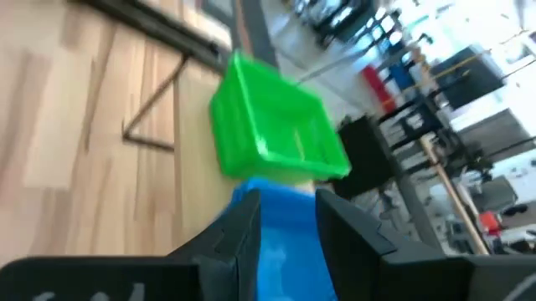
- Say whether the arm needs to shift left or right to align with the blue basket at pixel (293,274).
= right
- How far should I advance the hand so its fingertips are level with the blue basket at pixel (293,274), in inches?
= 3.9
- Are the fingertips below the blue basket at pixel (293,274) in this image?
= no
